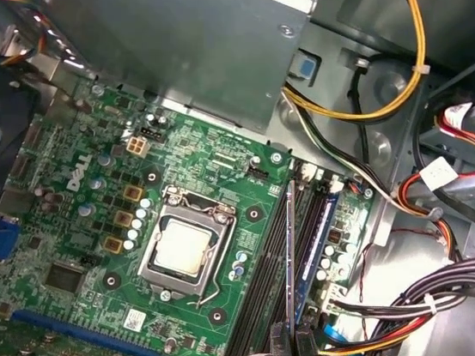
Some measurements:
Measure the width of the CPU socket at column 191, row 238 from the image. (in m)
Answer: About 0.050 metres.
How much distance lies between the motherboard at column 141, row 230 and the CPU socket at column 191, row 238, point to point? (in m)
Answer: About 0.034 metres.
What would the CPU socket at column 191, row 238 measure tip to tip? (in m)
Answer: About 0.071 metres.
What's the range from the camera to the CPU socket at column 191, row 238? (in m)
Answer: About 0.231 metres.
